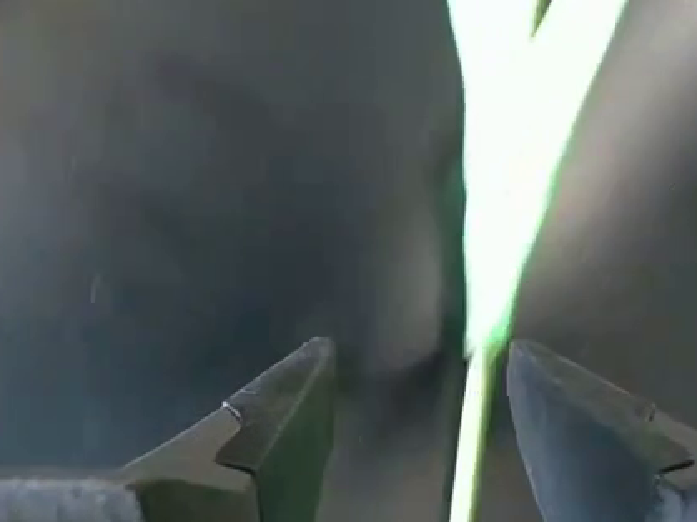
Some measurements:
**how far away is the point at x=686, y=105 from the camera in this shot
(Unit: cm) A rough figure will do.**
13 centimetres.

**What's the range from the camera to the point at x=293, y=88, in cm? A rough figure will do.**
13 centimetres.

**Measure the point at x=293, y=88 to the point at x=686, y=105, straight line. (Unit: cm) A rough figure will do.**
9 centimetres.

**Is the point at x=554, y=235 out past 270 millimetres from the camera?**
Nope.

